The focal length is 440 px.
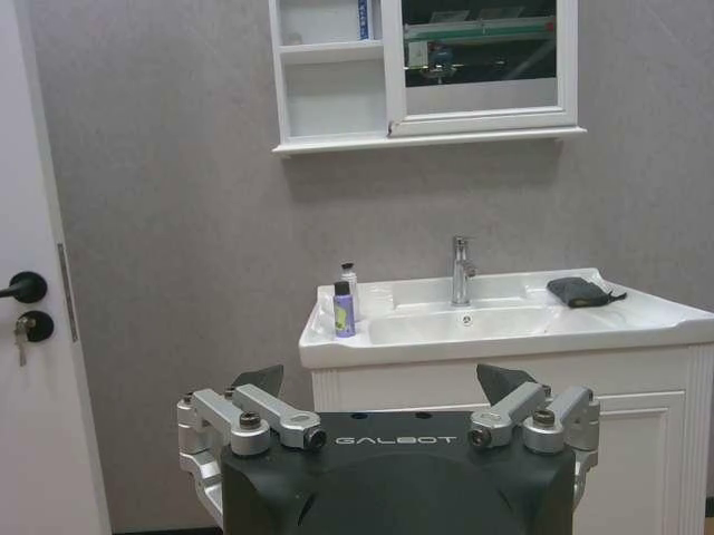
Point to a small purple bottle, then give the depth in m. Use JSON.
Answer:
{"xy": [345, 311], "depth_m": 0.964}

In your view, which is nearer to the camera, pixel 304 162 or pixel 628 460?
pixel 628 460

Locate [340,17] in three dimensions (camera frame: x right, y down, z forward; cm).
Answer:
(-4.6, -67.1, 114.4)

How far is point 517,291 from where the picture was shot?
1.234m

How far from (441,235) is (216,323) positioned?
69.4 centimetres

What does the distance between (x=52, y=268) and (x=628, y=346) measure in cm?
100.9

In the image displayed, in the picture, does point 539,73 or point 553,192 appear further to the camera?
point 553,192

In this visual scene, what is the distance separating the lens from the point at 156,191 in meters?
1.224

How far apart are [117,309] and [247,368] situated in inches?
16.23

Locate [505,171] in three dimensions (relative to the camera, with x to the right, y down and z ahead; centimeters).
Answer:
(40.9, -28.3, 121.8)

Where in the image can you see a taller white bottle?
(349, 279)

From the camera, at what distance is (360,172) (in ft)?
3.990

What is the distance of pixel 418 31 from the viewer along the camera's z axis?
42.54 inches

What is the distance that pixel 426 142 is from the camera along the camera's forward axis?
3.587ft

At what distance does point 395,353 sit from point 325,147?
0.556 meters

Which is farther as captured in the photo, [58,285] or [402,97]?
[402,97]

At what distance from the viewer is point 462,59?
3.596 ft

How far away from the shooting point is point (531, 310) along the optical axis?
3.759 feet

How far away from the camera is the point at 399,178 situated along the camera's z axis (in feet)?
4.002
